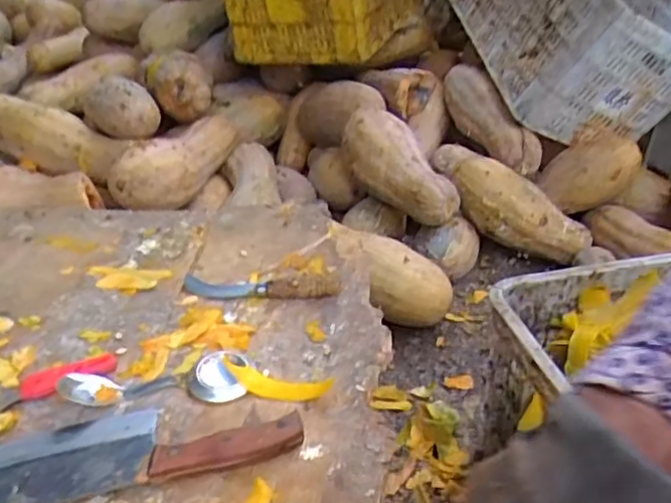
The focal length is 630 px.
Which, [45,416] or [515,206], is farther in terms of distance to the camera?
[515,206]

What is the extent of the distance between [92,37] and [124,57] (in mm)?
156

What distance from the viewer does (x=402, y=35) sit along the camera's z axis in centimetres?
125.8

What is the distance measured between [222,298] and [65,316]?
163mm

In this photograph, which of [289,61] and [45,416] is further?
[289,61]

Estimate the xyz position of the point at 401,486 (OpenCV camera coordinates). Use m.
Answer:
(0.085, 0.300, 0.806)

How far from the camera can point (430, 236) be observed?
105.2 centimetres

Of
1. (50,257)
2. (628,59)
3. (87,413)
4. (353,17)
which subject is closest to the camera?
(87,413)

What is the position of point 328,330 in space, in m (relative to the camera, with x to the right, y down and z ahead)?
(-0.007, 0.081, 0.651)

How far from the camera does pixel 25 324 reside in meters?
0.67

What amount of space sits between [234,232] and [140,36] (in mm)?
768

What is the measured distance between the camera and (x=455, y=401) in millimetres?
896

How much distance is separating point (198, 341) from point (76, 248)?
234 mm

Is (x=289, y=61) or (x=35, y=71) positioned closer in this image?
(x=289, y=61)

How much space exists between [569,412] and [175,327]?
1.563 feet

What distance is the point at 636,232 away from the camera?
97.6cm

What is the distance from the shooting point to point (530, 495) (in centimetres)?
24.9

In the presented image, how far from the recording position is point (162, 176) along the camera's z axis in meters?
1.03

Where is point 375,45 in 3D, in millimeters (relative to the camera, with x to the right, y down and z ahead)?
(73, -372, 1144)

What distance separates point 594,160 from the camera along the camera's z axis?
1004mm

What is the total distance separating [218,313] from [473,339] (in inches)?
18.30

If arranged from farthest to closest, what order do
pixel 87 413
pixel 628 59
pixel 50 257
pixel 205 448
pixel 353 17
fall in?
1. pixel 353 17
2. pixel 628 59
3. pixel 50 257
4. pixel 87 413
5. pixel 205 448

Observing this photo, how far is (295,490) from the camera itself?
0.50 m
